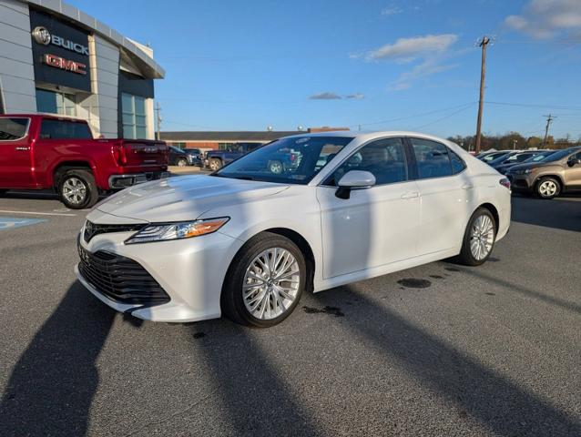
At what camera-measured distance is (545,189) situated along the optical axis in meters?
12.5

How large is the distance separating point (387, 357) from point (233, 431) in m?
1.22

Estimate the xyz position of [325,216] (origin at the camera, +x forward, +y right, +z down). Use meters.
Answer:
(3.43, 0.29, -0.02)

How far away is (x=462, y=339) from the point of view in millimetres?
3145

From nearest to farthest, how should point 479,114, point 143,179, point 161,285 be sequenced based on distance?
point 161,285 < point 143,179 < point 479,114

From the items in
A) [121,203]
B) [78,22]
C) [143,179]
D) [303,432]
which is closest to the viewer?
[303,432]

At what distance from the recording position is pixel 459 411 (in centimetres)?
228

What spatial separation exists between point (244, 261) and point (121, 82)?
27.7 m

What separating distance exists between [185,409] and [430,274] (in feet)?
10.9

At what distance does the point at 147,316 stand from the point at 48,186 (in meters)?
7.44

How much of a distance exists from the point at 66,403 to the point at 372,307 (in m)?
2.45

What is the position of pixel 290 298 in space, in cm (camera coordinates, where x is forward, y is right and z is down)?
(338, 0, 65)

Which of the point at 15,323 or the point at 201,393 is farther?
the point at 15,323

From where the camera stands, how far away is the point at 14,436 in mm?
2023

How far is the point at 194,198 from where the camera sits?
125 inches

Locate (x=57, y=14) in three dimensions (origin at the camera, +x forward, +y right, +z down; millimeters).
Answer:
(19297, -10898, -9576)

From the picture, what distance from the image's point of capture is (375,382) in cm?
255

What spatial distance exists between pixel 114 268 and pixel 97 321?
67cm

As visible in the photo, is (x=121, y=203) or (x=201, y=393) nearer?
(x=201, y=393)

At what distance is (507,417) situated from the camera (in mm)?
2227

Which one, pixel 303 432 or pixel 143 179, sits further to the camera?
pixel 143 179

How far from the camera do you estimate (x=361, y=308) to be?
12.1 feet

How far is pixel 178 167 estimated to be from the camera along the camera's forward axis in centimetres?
3039
